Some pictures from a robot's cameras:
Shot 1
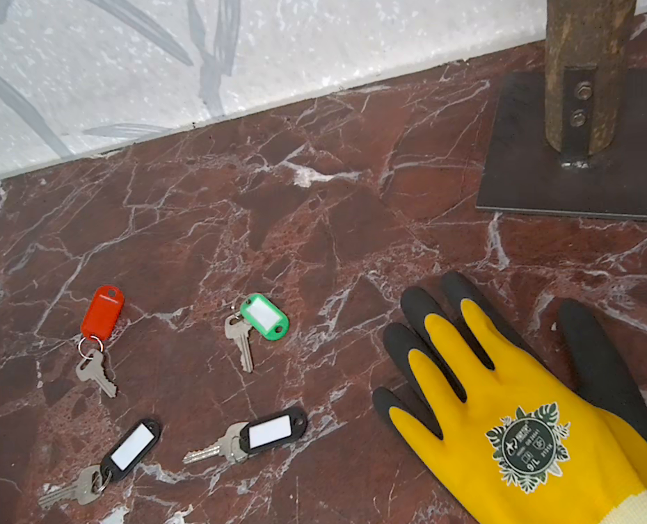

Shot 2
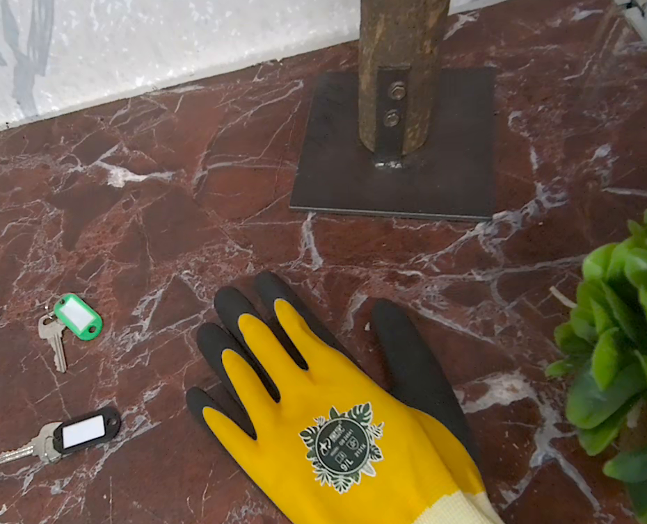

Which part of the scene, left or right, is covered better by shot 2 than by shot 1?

right

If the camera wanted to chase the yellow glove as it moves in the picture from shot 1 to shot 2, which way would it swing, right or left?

left

